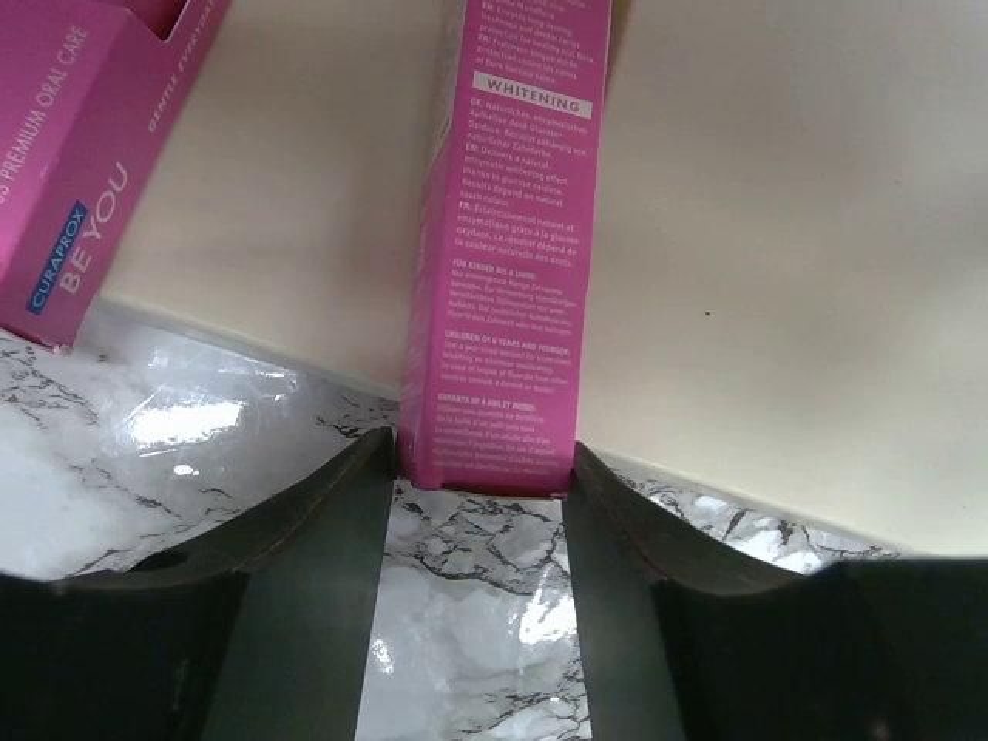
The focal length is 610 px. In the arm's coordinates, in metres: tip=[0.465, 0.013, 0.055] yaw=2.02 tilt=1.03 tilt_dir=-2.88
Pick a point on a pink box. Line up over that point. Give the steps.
Pink box: pixel (496, 338)
Spot straight below the gripper: (472, 454)
Offset right in the image ≈ -0.002 m
Offset up in the image ≈ 0.024 m
Image right, in the arm's axes = (cos(yaw), sin(yaw)) = (cos(2.02), sin(2.02)) = (-0.434, 0.901)
Image up, in the arm's axes = (-sin(yaw), cos(yaw)) = (-0.901, -0.434)
Move = offset right × image right + offset up × image up = -0.002 × (-0.434, 0.901) + 0.024 × (-0.901, -0.434) = (-0.021, -0.012) m
Target = tip + move = (0.465, 0.013) + (-0.021, -0.012) = (0.444, 0.001) m
Distance to move = √((-0.021)² + (-0.012)²) = 0.024 m
Lined up before moving (within 0.02 m)? 0.024 ≥ 0.02, so no
